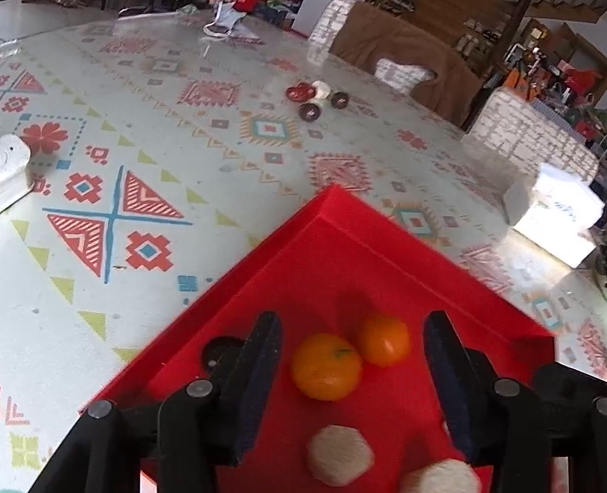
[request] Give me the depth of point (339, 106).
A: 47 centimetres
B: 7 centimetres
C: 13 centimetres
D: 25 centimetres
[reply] A
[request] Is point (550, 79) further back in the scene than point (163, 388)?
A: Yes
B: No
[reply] A
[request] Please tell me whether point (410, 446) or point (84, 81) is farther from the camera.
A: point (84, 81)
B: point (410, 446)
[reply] A
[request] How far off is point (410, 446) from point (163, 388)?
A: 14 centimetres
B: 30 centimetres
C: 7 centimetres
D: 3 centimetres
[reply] A
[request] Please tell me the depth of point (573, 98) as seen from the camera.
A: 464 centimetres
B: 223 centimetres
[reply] B
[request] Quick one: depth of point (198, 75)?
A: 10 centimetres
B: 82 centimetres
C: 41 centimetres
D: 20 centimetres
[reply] C
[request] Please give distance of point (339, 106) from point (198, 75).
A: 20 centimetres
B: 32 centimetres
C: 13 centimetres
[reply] A
